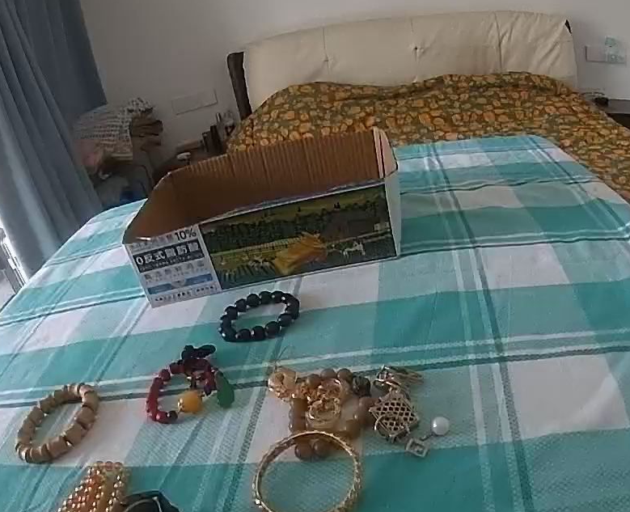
**How far is the surface at (312, 249) from me, looking through this camera? A rough figure will do.**
0.50 meters

**I need to know: is the surface at (302, 263) over 1 meter from the camera?**
No

**Depth-wise, the surface at (357, 468) or the surface at (451, 72): which comes first?**
The surface at (357, 468)

**How far off is the surface at (105, 270) from the surface at (451, 72)? A rough figure will do.**
2.09 meters

**Camera distance of the surface at (380, 406)? A rough figure will do.**
0.30 meters

